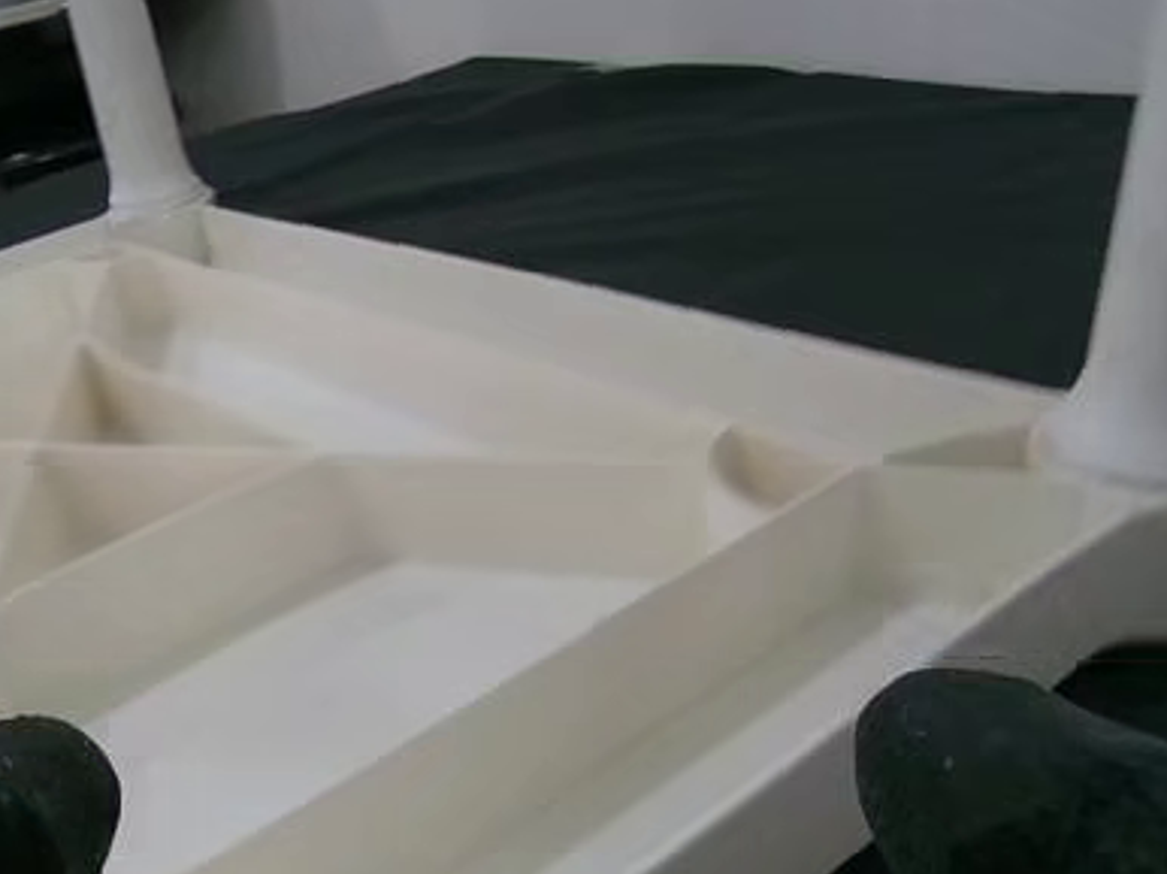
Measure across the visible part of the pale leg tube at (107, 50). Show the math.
True span ≈ 3.3 cm
Edge pixels: (79, 57), (156, 39)
Apparent span = √((156 - 79)² + (57 - 39)²) = 79 px
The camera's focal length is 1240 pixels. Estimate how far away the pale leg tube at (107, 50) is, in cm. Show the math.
Distance from the camera = focal length × true span / apparent span = 1240 × 3.3 / 79 = 51.8 cm
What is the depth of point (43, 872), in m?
0.085
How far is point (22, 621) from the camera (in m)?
0.237
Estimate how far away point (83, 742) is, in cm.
9.7
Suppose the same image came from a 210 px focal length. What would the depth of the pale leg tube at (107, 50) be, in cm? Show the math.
Distance from the camera = focal length × true span / apparent span = 210 × 3.3 / 79 = 8.8 cm
